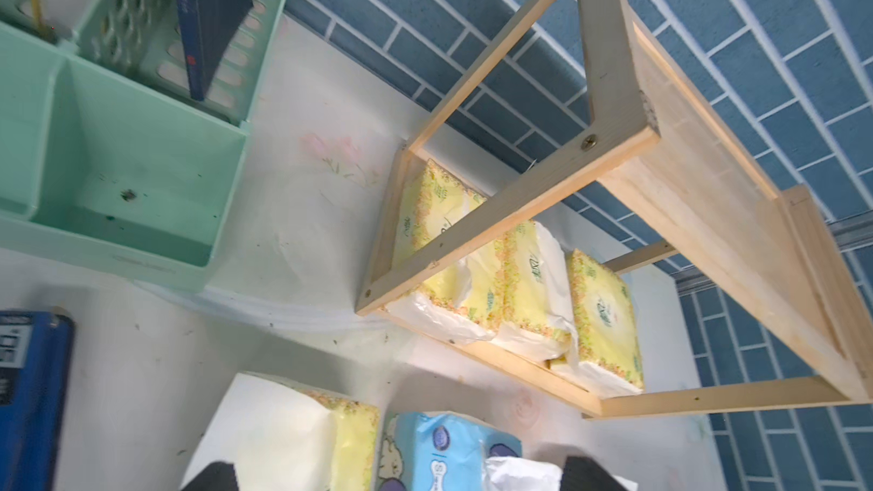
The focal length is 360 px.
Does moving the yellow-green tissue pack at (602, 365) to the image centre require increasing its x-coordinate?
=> no
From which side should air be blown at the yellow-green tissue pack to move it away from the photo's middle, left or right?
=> left
